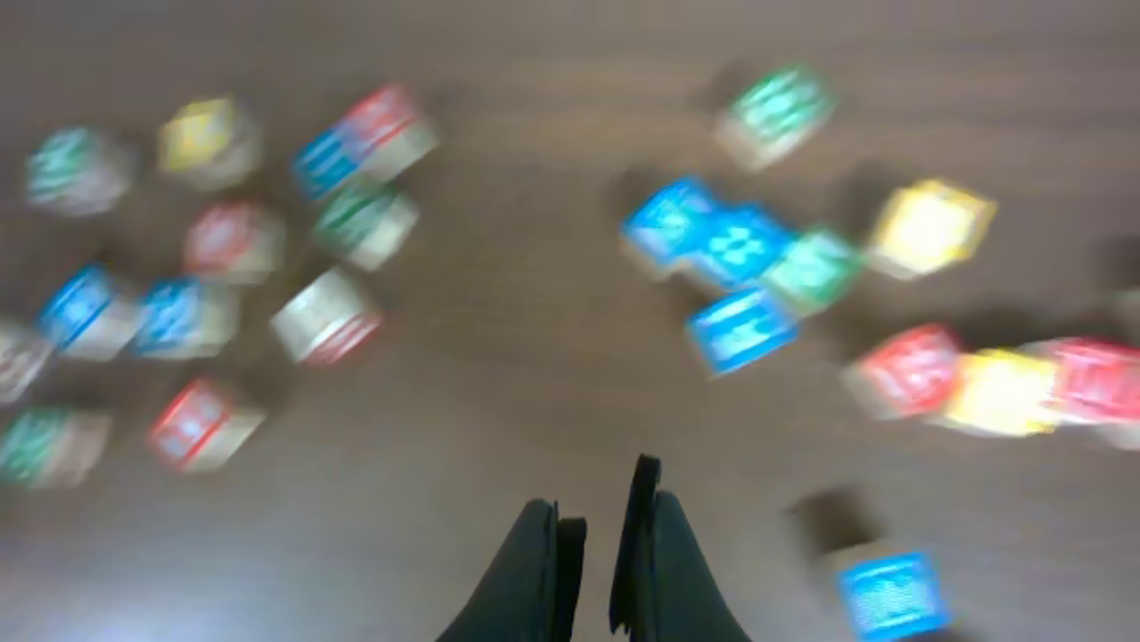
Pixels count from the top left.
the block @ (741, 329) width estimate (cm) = 4.2
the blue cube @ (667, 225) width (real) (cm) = 4.3
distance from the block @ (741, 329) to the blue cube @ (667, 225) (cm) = 6.0
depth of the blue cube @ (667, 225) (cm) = 27.5
